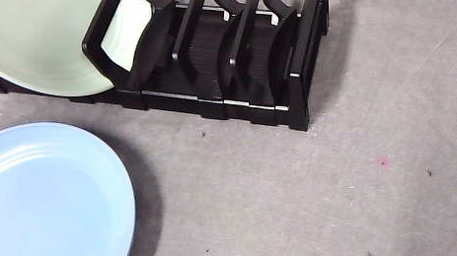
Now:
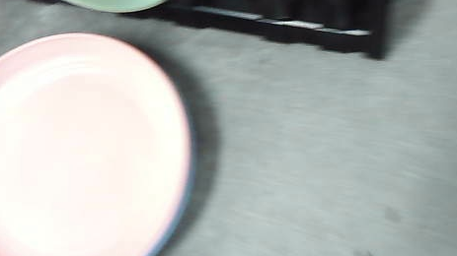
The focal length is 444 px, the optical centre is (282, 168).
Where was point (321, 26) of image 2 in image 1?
[252, 103]
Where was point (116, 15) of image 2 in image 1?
[68, 100]
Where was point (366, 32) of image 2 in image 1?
[292, 108]
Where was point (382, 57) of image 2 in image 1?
[304, 128]
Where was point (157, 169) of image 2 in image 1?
[102, 235]
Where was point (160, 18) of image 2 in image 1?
[108, 101]
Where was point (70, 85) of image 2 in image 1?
[21, 162]
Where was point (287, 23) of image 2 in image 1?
[223, 102]
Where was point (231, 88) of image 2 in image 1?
[173, 159]
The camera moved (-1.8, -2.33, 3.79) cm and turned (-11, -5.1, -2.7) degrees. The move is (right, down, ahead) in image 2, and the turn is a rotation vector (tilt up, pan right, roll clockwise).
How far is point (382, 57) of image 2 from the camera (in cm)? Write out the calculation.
In image 1: (304, 128)
Lens distortion: small
Corrected for the turn = (304, 128) rotated by (11, 5.1, 2.7) degrees = (350, 41)
Shift in x = 350 − 382 = -32 px
Pixels from centre = 350 − 282 = 68 px
Depth = (focal length × move right − pixels from centre × move ahead) / shift = (444 × (-1.8) − 68 × 3.79) / (-32) = (-799.2 − 257.72) / (-32) = -1056.92 / (-32) = 33.0 cm
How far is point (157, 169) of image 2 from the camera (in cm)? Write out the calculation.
In image 1: (102, 235)
Lens distortion: small
Corrected for the turn = (102, 235) rotated by (11, 5.1, 2.7) degrees = (147, 141)
Shift in y = 141 − 169 = -28 px
Pixels from centre = 141 − 168 = -27 px
Depth = (focal length × move down − pixels from centre × move ahead) / shift = (444 × (-2.33) − (-27) × 3.79) / (-28) = (-1034.52 − (-102.33)) / (-28) = -932.19 / (-28) = 33.3 cm
